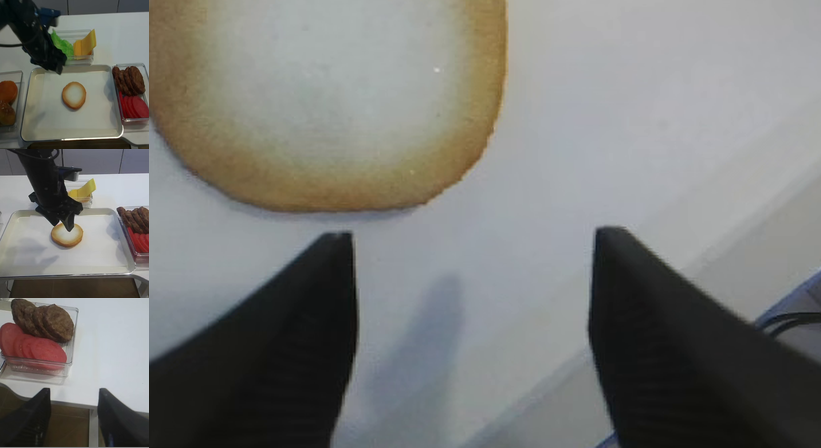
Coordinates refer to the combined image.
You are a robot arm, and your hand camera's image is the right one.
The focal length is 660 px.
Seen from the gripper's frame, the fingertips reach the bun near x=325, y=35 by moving 0.037 m to the left, 0.035 m up and 0.069 m forward.
